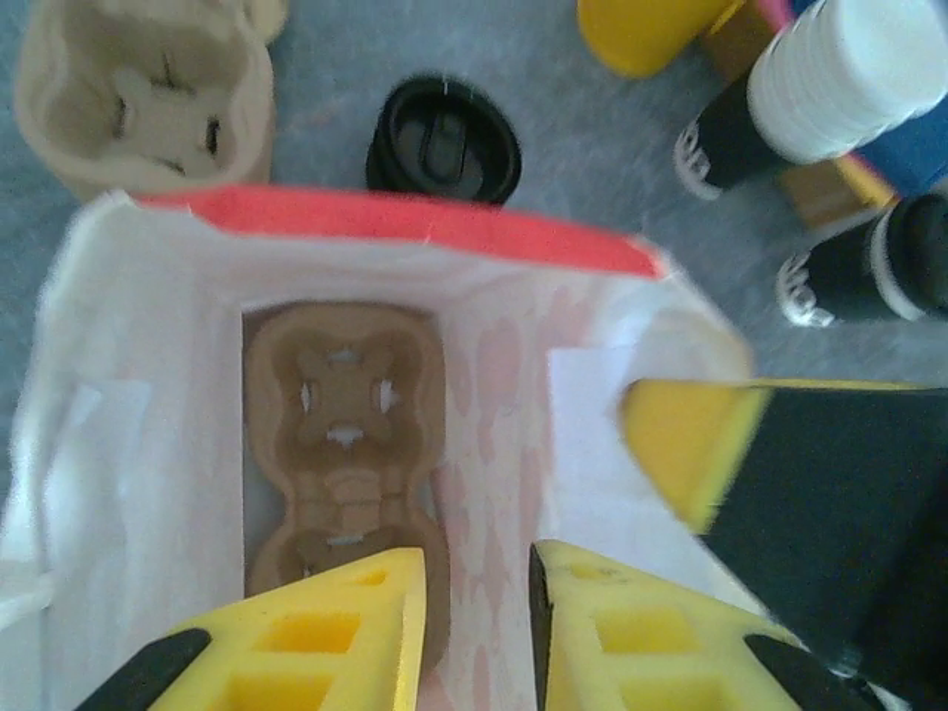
Q1. If the photo were rotated 90 degrees clockwise, would the dark paper cup at <867, 267> appear below or above the black lid at <445, 141>?
A1. below

Q2. After rotating the image a quarter turn to the right, would the black lid at <445, 141> sit above or below the dark paper cup at <867, 267>?
A2. above

